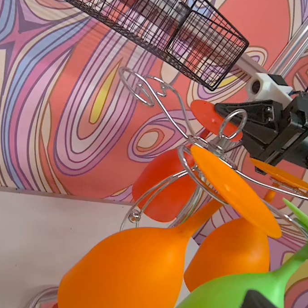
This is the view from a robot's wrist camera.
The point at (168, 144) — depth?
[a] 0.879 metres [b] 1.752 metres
[a] 0.879 metres
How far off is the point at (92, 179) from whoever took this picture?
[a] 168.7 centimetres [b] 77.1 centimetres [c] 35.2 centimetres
[b] 77.1 centimetres
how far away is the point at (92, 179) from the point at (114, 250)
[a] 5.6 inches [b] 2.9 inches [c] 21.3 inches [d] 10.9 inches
[c] 21.3 inches
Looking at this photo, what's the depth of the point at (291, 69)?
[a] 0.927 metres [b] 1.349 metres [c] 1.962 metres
[a] 0.927 metres
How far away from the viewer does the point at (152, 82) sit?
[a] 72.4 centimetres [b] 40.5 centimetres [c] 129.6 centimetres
[a] 72.4 centimetres
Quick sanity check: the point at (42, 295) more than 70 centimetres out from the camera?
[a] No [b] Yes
[a] No
